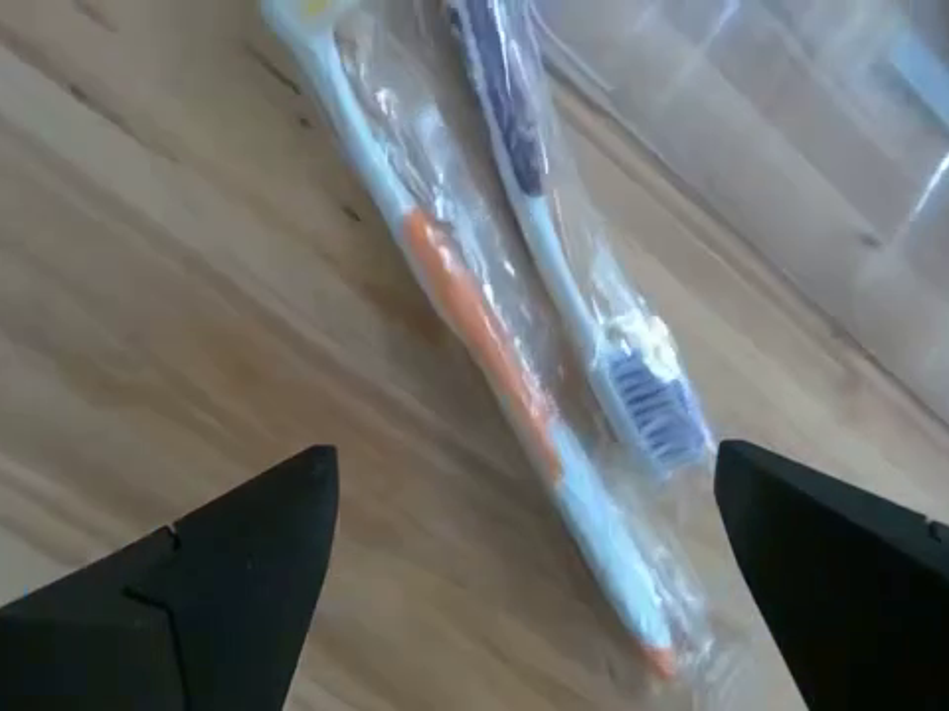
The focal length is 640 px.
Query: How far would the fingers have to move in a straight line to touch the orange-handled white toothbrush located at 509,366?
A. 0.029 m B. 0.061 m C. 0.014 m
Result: A.
